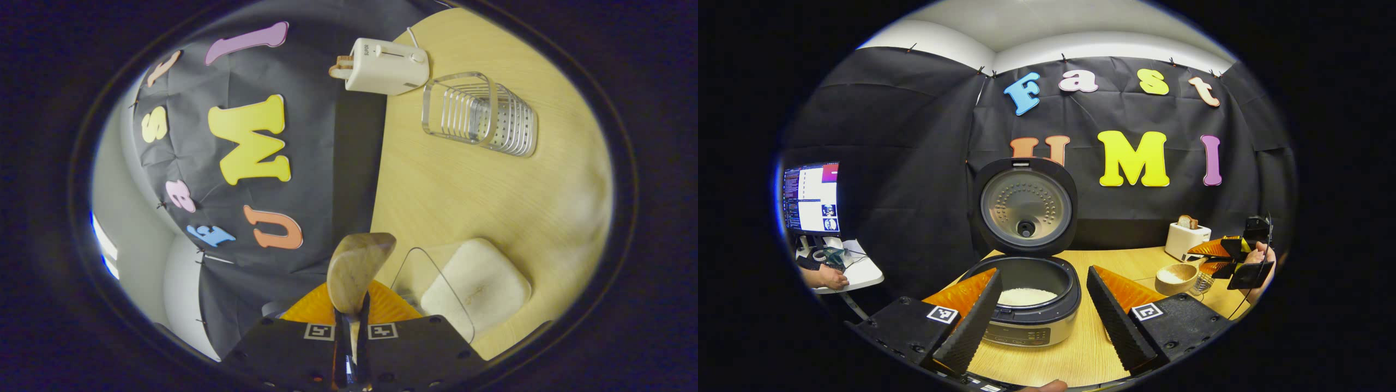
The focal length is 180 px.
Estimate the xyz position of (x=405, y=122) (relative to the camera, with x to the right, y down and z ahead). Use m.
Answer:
(0.166, -0.288, 0.431)

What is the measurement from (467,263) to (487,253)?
46mm

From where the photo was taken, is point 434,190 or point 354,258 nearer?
point 354,258

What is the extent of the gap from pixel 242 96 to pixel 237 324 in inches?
57.42

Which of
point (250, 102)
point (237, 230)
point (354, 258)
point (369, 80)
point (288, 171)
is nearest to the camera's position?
point (354, 258)

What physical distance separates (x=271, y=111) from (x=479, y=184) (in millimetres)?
600

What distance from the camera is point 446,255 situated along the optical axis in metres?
0.322

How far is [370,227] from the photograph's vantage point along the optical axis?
2.908ft

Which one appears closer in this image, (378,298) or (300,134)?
(378,298)

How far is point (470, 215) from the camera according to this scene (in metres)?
0.261

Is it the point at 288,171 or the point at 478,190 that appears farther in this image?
the point at 288,171

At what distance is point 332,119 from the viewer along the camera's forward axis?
20.29 inches

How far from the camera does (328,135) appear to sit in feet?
1.805

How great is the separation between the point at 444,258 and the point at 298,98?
25.25 inches

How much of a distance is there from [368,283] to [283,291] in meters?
1.109

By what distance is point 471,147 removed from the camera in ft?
0.772

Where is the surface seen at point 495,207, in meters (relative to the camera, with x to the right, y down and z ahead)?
(0.226, -0.010, 0.205)

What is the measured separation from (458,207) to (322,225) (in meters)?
0.618

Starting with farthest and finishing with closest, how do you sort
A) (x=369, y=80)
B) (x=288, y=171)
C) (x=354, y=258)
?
(x=288, y=171) → (x=369, y=80) → (x=354, y=258)

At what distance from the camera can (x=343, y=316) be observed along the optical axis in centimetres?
9.3

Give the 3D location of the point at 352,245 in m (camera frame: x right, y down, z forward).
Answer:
(0.003, 0.021, 0.099)

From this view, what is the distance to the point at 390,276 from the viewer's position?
0.625 meters

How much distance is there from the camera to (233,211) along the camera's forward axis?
700 mm
